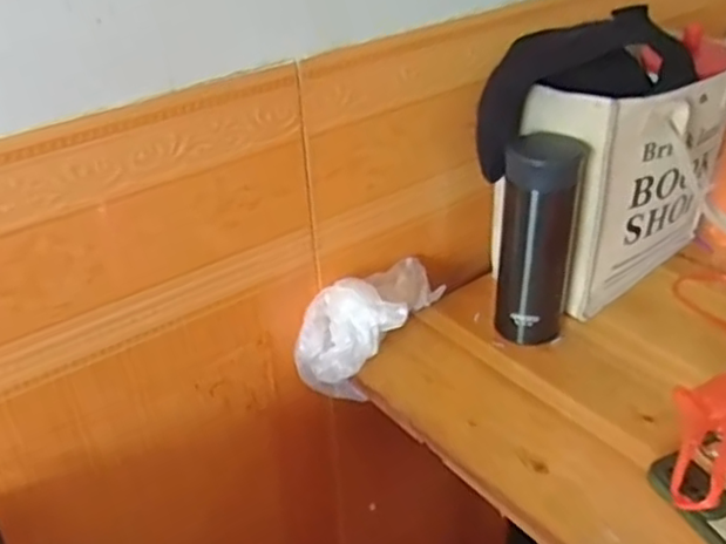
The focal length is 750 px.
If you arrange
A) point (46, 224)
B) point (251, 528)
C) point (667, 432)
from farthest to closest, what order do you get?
1. point (251, 528)
2. point (667, 432)
3. point (46, 224)

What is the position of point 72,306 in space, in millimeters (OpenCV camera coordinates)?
(-219, 26, 562)

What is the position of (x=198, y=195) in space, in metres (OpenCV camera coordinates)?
(-0.131, -0.061, 0.593)

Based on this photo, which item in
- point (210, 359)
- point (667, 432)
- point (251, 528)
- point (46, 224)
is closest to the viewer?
point (46, 224)

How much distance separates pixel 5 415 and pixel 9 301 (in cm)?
9.8

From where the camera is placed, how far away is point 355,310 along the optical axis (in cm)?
66.9

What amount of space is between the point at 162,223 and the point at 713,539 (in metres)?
0.462

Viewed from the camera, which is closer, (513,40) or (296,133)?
(296,133)

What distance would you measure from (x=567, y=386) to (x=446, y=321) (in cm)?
14.1

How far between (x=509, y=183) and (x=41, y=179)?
0.377 m

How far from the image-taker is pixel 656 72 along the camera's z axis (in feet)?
2.361

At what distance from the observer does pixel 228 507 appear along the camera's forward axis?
76.9cm

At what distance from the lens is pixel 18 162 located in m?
0.497

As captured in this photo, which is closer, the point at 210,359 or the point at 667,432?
the point at 667,432

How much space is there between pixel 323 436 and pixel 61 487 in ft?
0.928

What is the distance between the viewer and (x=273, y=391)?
0.731 meters

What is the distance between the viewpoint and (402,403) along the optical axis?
65.6cm

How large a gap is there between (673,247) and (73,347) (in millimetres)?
630

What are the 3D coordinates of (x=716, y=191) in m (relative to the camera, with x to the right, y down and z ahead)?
(0.366, -0.083, 0.773)

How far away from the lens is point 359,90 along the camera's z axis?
644 mm

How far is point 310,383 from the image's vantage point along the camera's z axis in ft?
2.358

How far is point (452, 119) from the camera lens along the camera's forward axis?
2.398 feet

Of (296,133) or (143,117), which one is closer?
(143,117)
